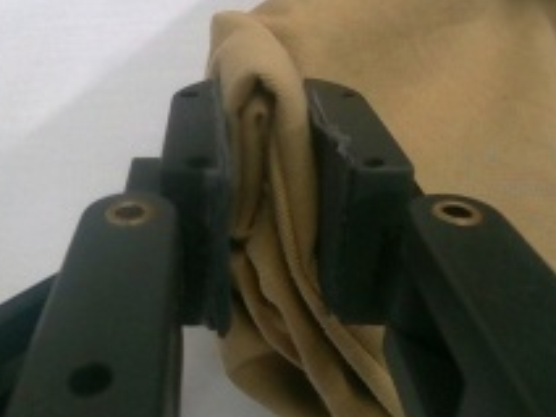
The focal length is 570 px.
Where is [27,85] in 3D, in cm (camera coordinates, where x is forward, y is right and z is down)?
(16.4, -7.6, -3.7)

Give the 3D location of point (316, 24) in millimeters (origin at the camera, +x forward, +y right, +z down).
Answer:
(120, 8, -39)

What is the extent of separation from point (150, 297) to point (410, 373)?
0.04 meters

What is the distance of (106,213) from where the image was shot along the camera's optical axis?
7.6cm

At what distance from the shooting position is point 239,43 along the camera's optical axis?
104mm

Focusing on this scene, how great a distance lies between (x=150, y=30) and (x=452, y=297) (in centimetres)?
15.2

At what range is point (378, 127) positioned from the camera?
0.304 feet

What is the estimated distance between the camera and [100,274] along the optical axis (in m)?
0.06

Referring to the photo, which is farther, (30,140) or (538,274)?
(30,140)

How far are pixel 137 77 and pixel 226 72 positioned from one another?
3.20 inches

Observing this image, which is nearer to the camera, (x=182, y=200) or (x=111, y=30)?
(x=182, y=200)

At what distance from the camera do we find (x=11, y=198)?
149mm

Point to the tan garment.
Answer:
[510, 119]

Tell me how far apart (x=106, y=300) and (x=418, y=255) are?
0.128 feet

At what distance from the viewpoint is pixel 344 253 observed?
87 mm

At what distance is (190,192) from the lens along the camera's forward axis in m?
0.08

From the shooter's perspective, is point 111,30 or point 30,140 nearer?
point 30,140

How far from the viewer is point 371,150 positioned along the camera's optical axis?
8.6 cm
